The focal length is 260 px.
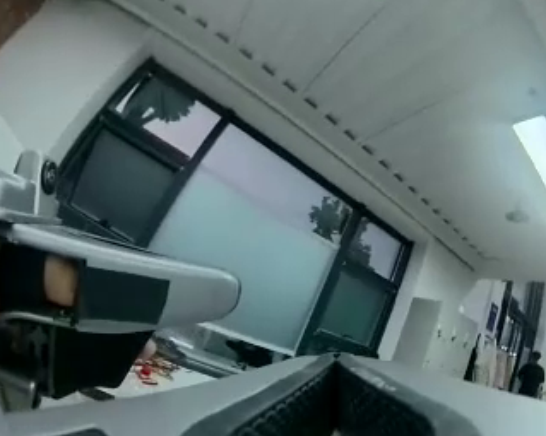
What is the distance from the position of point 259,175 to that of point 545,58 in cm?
232.9

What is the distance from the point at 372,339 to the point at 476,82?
271.2cm

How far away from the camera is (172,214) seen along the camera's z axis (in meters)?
2.20

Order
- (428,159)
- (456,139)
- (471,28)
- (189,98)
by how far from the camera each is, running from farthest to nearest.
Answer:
(189,98) > (428,159) > (456,139) > (471,28)

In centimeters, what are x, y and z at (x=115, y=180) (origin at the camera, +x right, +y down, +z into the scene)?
(-128.9, -30.5, 205.5)

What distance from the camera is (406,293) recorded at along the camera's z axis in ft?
8.58

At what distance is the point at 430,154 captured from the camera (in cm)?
193.0

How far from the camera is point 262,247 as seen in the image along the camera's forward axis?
241.7cm

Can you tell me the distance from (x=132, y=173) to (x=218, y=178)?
2.351 feet

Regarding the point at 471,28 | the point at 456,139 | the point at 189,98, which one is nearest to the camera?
the point at 471,28

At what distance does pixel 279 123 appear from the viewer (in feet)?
7.41

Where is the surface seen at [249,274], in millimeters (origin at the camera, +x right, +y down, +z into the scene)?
(-224, 506, 2347)

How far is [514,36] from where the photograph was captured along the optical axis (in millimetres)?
805

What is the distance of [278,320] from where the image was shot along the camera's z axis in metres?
2.37

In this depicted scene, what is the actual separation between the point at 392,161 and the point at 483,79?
4.023 ft

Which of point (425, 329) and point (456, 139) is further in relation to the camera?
point (425, 329)

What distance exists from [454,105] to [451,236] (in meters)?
1.95

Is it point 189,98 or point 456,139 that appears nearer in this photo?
point 456,139

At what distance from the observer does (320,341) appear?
2.41 meters

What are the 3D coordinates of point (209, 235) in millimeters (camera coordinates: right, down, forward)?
(-549, 145, 2284)

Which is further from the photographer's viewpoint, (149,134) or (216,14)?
(149,134)

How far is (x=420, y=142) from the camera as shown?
1888mm

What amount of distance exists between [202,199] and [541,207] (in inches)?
121.69
